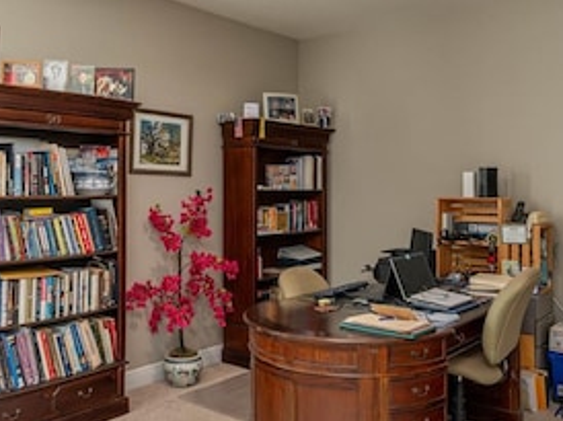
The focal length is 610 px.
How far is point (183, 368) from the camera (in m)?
4.289
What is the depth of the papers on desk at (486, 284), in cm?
348.6
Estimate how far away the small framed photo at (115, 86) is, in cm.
378.7
